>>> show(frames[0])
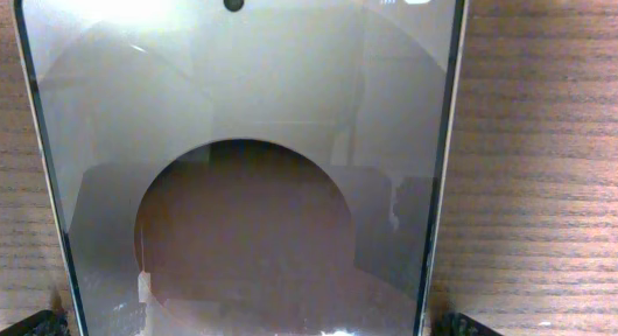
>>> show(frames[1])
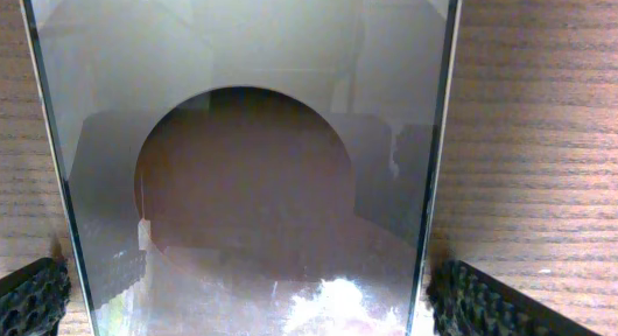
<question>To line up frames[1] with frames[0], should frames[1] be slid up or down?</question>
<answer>Down</answer>
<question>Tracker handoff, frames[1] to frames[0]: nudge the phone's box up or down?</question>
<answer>Down</answer>
